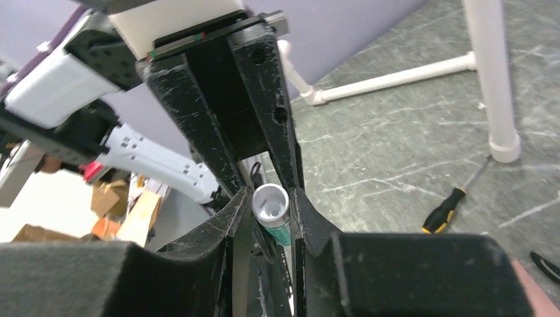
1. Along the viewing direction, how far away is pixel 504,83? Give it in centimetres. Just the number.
29.9
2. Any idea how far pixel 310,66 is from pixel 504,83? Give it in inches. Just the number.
19.7
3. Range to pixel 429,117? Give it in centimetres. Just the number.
52.3
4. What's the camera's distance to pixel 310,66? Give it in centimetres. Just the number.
74.4
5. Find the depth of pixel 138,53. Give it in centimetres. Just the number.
14.4
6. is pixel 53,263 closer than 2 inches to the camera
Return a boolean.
true
